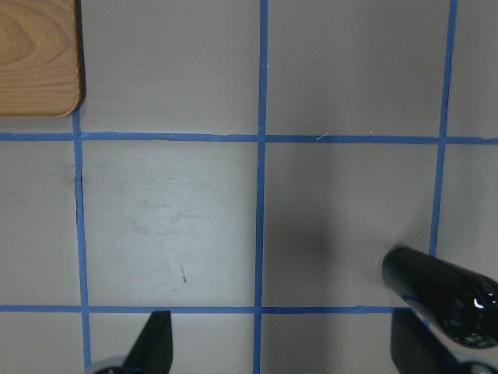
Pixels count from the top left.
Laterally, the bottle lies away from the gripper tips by 18.3 centimeters to the right.
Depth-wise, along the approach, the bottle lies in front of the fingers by 17.9 centimeters.
